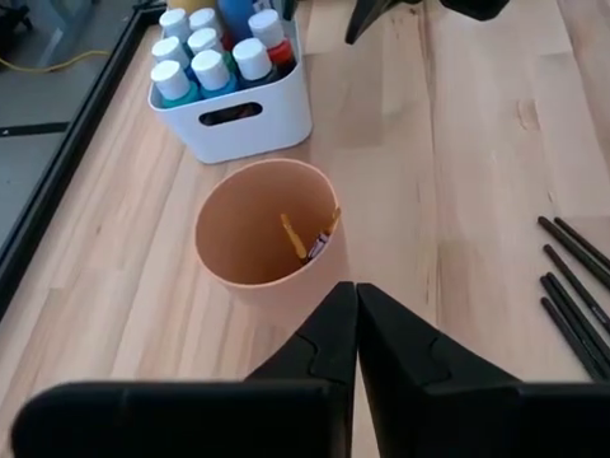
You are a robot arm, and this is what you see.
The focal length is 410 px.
1. If y grows downward from the top of the photo, does the orange cup seen at (247, 255) have a smaller y than the red paint bottle seen at (263, 23)?
1: no
2: yes
1
2. If only the gripper can be moved, which way, left or right, should it go in the camera image to line up with the orange cup seen at (247, 255)?
1: left
2: right
1
3. If the orange cup seen at (247, 255) slid straight toward the gripper, which way would it move across this image, right or left?
1: right
2: left
1
